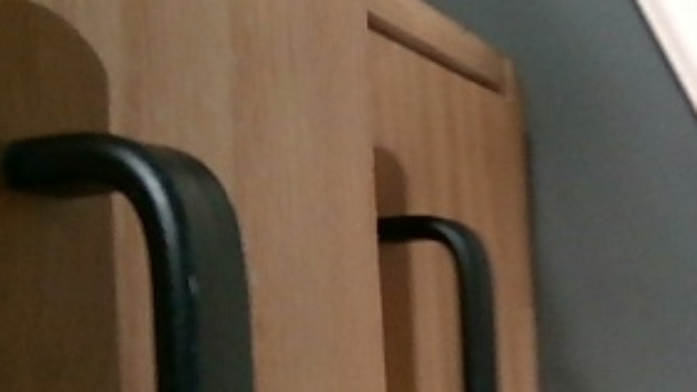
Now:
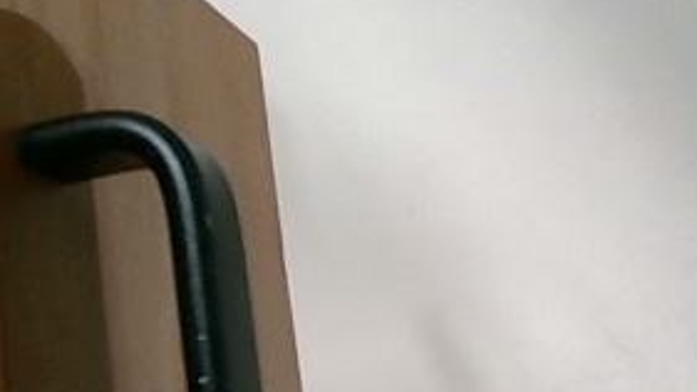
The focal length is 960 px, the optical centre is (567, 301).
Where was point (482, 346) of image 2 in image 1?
out of view
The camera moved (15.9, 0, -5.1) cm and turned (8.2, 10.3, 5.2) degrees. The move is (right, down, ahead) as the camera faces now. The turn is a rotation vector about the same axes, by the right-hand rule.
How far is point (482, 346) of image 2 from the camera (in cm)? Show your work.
Same point in image 1: out of view, so can't triangulate
Estimated depth ≈ 41.7 cm
